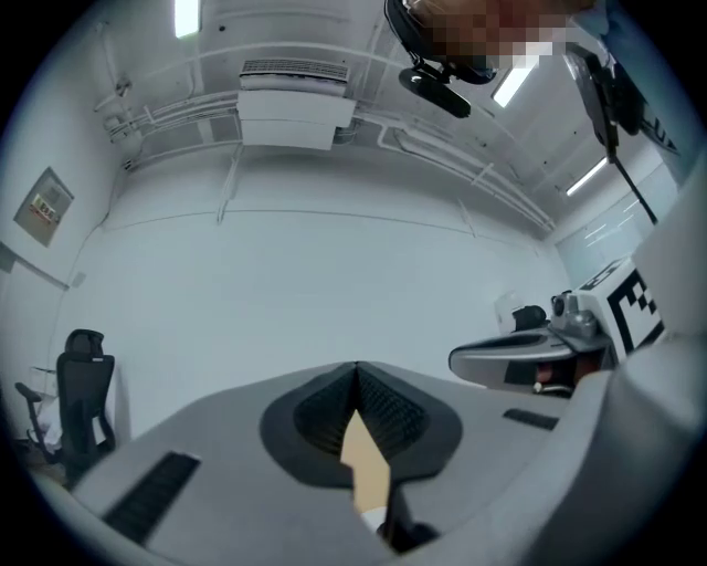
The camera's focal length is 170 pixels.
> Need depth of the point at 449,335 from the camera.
42.2 inches
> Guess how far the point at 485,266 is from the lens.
58.8 inches
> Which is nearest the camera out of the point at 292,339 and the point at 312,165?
the point at 292,339
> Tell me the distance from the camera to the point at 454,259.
53.9 inches
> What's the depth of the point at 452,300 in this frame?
47.0 inches
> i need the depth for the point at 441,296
46.1 inches
